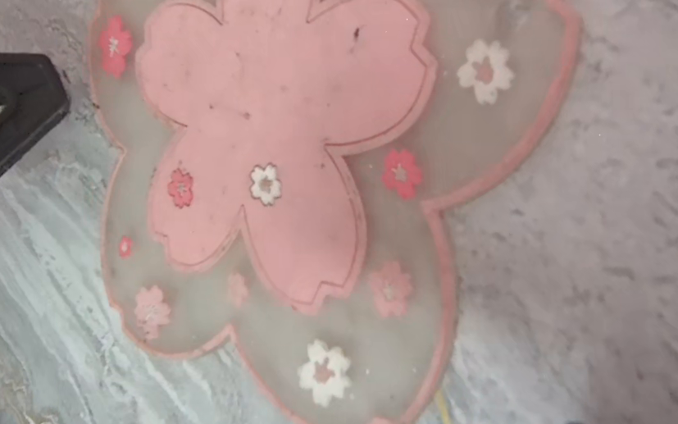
What is the distance between the camera and the spot at pixel (452,325) in mm?

About 120 millimetres.

Depth reading at the spot at pixel (600,197) in mm?

About 103 millimetres.

Guess how far the spot at pixel (400,25) is from the lens. I need it in mm.

About 123 millimetres.

how far between the spot at pixel (410,50) and the spot at pixel (363,47)
I need it in mm.

About 13 millimetres.

Determine whether the spot at pixel (363,47) or the spot at pixel (557,175) is closer to the camera.

The spot at pixel (557,175).

